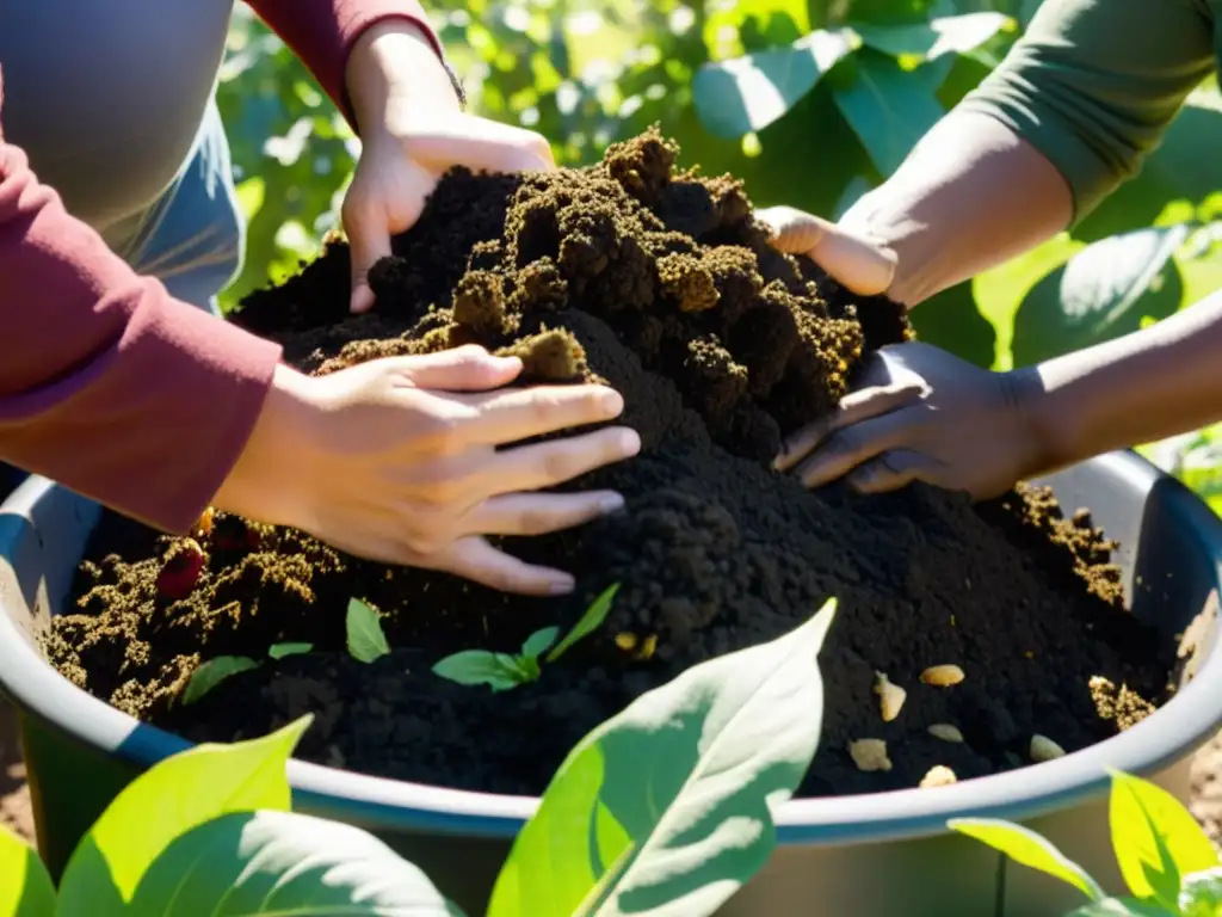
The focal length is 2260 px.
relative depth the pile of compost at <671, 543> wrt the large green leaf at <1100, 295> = -695 millimeters
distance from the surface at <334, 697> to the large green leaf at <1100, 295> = 864 millimeters
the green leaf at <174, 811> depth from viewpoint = 680 millimeters
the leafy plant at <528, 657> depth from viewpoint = 851 millimeters
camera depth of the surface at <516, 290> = 927 millimeters
